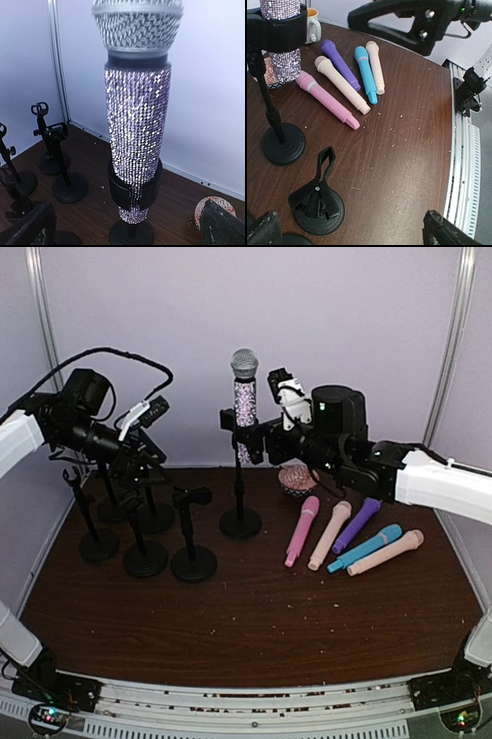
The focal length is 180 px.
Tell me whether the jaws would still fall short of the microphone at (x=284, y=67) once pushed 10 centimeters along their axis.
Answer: yes
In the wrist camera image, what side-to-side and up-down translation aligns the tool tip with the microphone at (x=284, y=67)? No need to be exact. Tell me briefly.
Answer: Shift 8 centimeters to the left and 7 centimeters up.
